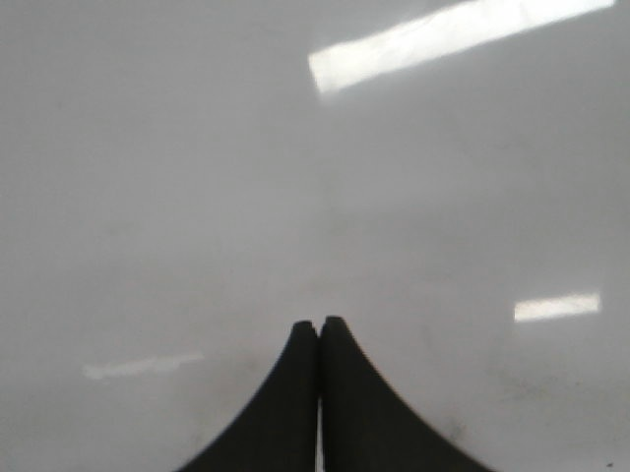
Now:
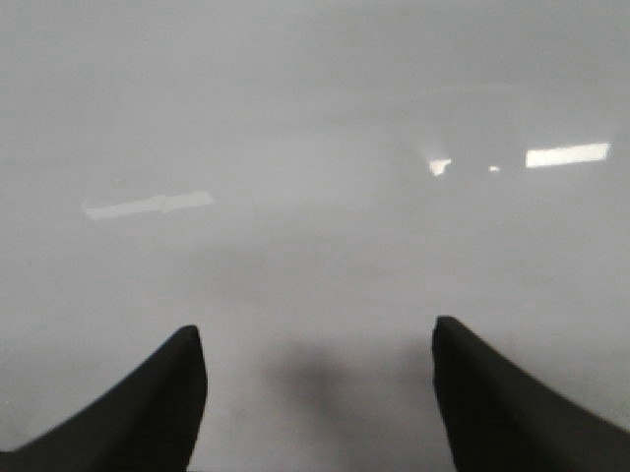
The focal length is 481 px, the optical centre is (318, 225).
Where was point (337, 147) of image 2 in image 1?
[284, 195]
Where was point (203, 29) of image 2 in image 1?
[190, 123]
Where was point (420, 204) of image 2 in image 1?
[347, 231]
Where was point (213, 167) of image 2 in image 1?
[191, 220]
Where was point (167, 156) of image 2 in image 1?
[156, 216]
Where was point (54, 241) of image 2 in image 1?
[54, 298]
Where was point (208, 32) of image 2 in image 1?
[193, 125]
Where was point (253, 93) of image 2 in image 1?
[224, 163]
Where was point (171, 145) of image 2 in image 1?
[160, 206]
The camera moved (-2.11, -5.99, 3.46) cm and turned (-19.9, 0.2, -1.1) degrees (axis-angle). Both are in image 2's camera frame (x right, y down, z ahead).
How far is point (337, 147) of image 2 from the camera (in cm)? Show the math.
In image 1: (284, 195)
Lens distortion: small
Without the rotation = (284, 195) rotated by (19.9, -0.2, 1.1) degrees = (282, 15)
Shift in y = 15 − 147 = -132 px
Pixels from centre = 15 − 225 = -210 px
Depth = (focal length × move down − pixels from centre × move ahead) ÷ shift = (481 × (-5.99) − (-210) × 3.46) ÷ (-132) = (-2881.19 − (-726.6)) ÷ (-132) = -2154.59 ÷ (-132) = 16.3 cm
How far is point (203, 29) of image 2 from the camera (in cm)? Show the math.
In image 1: (190, 123)
Lens distortion: small
Without the rotation = (190, 123) rotated by (19.9, -0.2, 1.1) degrees = (172, -77)
Shift in y = -77 − 29 = -106 px
Pixels from centre = -77 − 225 = -302 px
Depth = (focal length × move down − pixels from centre × move ahead) ÷ shift = (481 × (-5.99) − (-302) × 3.46) ÷ (-106) = (-2881.19 − (-1044.92)) ÷ (-106) = -1836.27 ÷ (-106) = 17.3 cm
